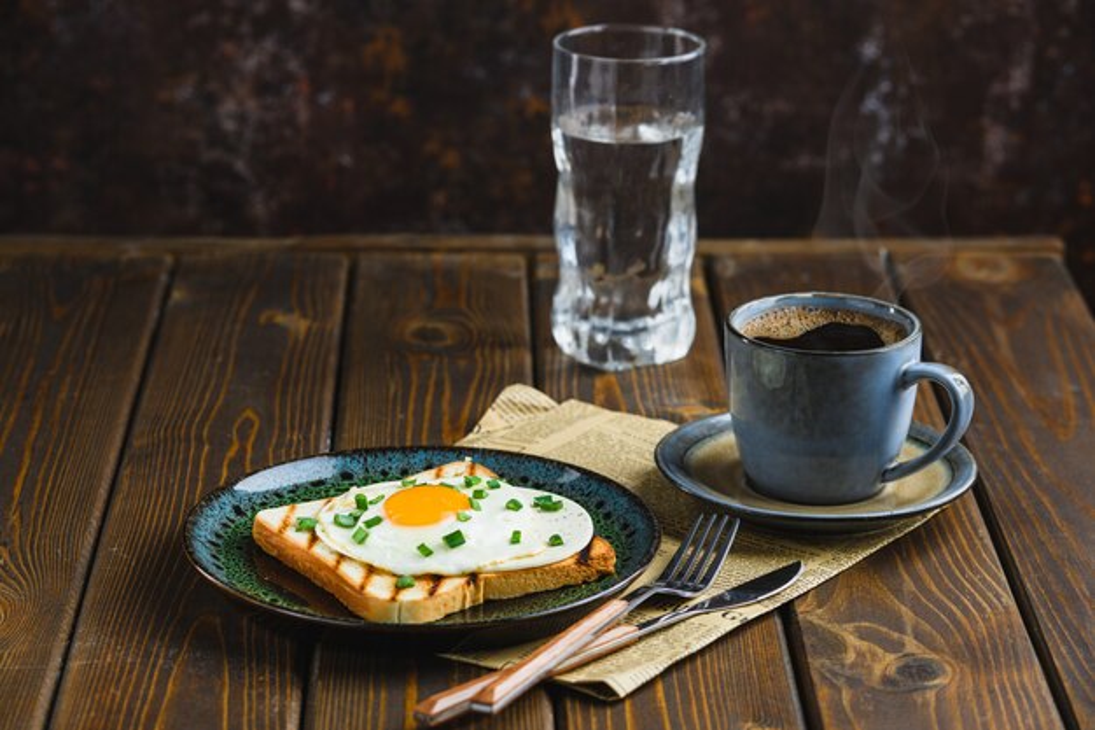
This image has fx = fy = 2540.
Question: Determine the length of the clear drinking glass.
Answer: 18.3 centimeters.

Question: I'm curious how wide the clear drinking glass is.
Answer: 7.2 centimeters.

Question: Tell me how long the dark teal ceramic plate is, end to end.
Answer: 19.6 centimeters.

Question: Hey, which is nearer the camera, the clear drinking glass or the knife?
Answer: The knife.

Question: how far away is the toast slice at 427,589 from the knife at 618,641
Answer: 7.7 centimeters.

Question: What's the span of the toast slice along its longest direction?
Answer: 14.2 centimeters.

Question: Between the clear drinking glass at 625,193 and the dark teal ceramic plate at 382,464, how far is it?
Answer: 29.3 centimeters.

